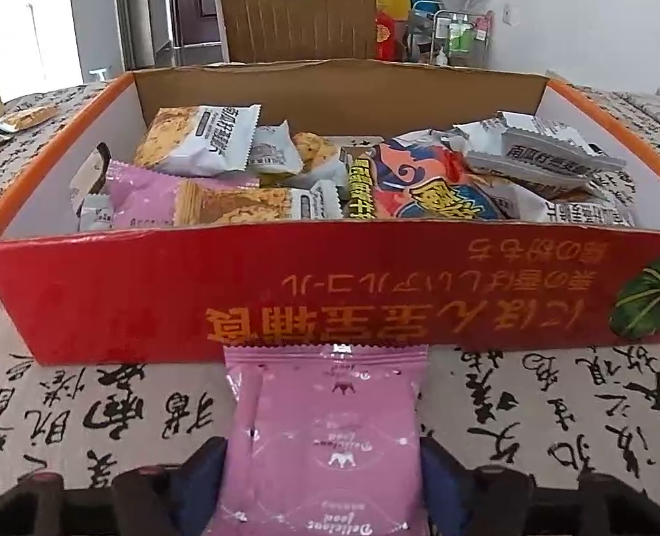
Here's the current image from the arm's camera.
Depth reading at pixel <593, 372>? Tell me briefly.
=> Its depth is about 197mm.
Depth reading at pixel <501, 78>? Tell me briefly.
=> Its depth is about 347mm.
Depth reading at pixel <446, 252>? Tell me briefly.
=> Its depth is about 164mm.
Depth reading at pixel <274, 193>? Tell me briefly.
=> Its depth is about 189mm.
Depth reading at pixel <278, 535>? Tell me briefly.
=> Its depth is about 117mm.
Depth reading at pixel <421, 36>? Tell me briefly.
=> Its depth is about 1989mm.
